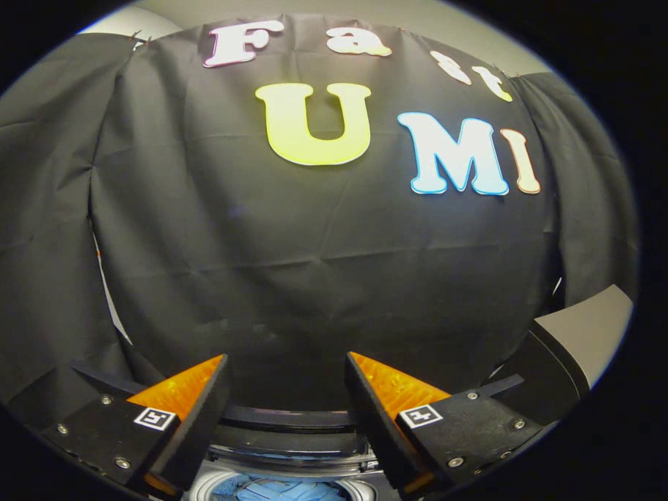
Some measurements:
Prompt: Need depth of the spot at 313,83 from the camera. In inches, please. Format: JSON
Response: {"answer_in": 21.6}

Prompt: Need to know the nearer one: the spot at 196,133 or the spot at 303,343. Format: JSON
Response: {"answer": "spot at 196,133"}

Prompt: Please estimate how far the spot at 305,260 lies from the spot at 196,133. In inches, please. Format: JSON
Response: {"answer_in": 19.2}

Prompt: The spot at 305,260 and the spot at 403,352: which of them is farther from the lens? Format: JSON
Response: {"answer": "spot at 403,352"}

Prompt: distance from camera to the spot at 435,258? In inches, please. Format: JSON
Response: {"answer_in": 26.8}

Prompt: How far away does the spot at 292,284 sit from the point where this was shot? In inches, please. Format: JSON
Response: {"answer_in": 24.2}

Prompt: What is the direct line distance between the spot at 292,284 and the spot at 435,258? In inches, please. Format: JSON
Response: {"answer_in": 16.7}

